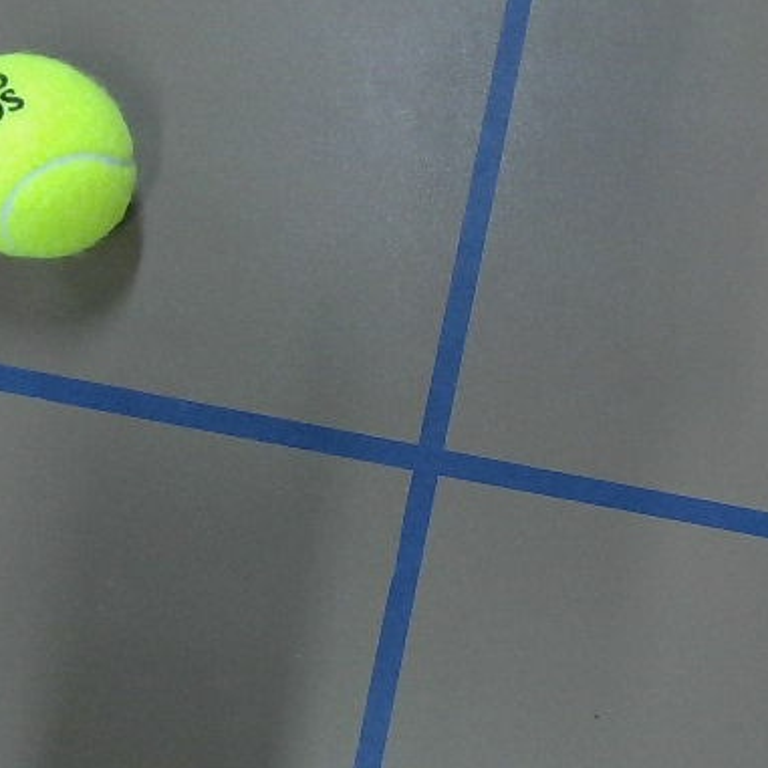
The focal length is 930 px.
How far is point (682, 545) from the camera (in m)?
0.359
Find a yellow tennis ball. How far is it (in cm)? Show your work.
Position in the image: (25, 140)
Edge pixels: (13, 55), (40, 257)
Size in the image = √((40 - 13)² + (257 - 55)²) = 204 px
Real size ≈ 6.5 cm
Depth = focal length × real size / size in the image = 930 × 6.5 / 204 = 29.6 cm
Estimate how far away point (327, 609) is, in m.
0.349
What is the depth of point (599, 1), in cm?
38.0
